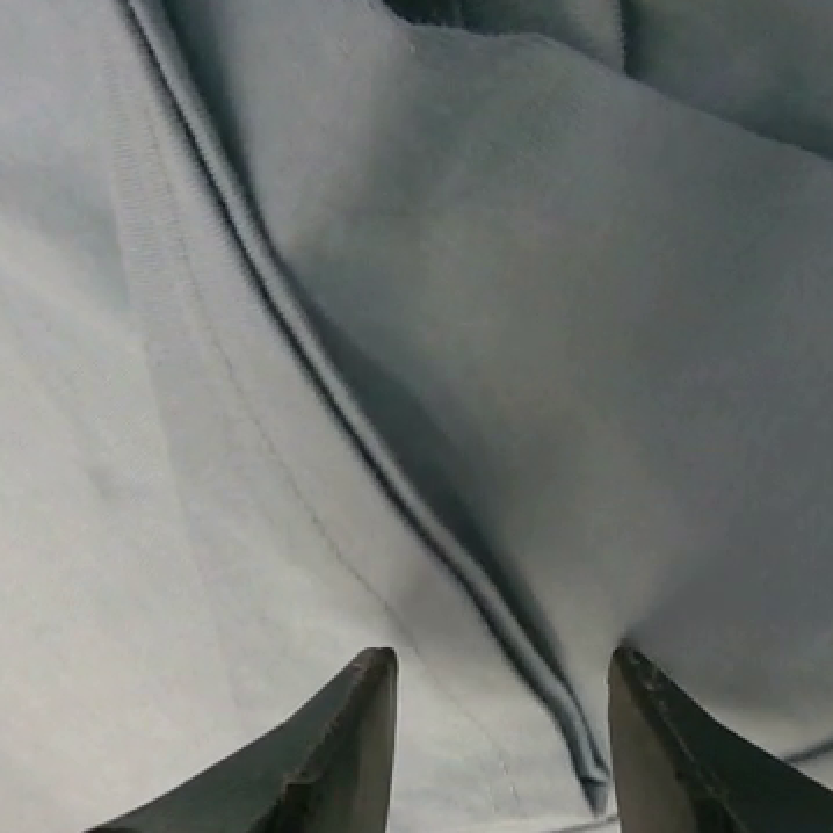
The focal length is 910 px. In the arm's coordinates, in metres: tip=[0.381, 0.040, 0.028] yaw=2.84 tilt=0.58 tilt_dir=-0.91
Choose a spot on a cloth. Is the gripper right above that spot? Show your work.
Cloth: pixel (230, 337)
Going straight down, the gripper lands at: (524, 644)
Error right in the picture ≈ -0.054 m
Error up in the picture ≈ 0.046 m
Picture right, in the arm's axes = (cos(yaw), sin(yaw)) = (cos(2.84), sin(2.84)) = (-0.955, 0.297)
Picture up, in the arm's axes = (-sin(yaw), cos(yaw)) = (-0.297, -0.955)
Move = error right × picture right + error up × picture up = -0.054 × (-0.955, 0.297) + 0.046 × (-0.297, -0.955) = (0.038, -0.060) m
Target = tip + move = (0.381, 0.040) + (0.038, -0.060) = (0.419, -0.020) m
Distance to move = √(0.038² + (-0.060)²) = 0.071 m
Lined up (within 0.02 m)? 0.071 ≥ 0.02, so no
